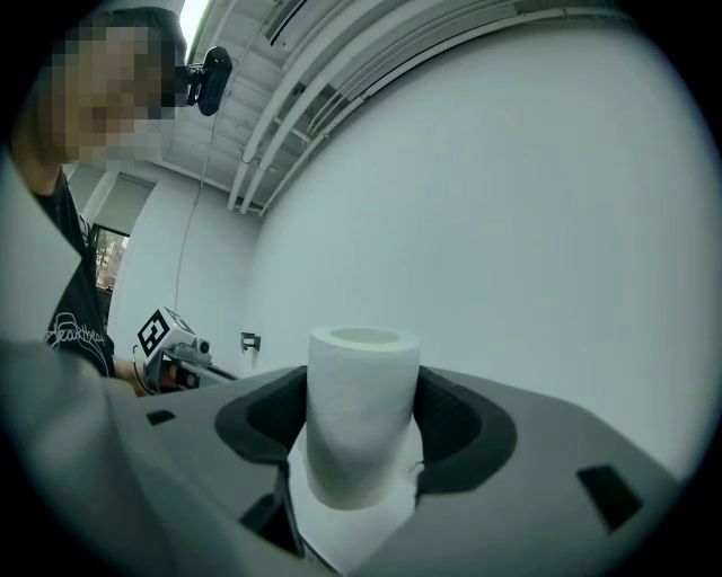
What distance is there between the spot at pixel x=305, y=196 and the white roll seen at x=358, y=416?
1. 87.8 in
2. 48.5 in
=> 2.
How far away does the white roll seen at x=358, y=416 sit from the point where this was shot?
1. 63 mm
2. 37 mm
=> 1.
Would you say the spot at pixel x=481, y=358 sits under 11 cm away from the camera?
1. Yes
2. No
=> 2.
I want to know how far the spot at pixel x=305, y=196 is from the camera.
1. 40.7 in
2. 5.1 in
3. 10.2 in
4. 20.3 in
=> 1.
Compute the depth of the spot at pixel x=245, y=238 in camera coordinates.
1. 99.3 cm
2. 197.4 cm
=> 2.
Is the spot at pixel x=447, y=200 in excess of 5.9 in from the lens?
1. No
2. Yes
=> 2.
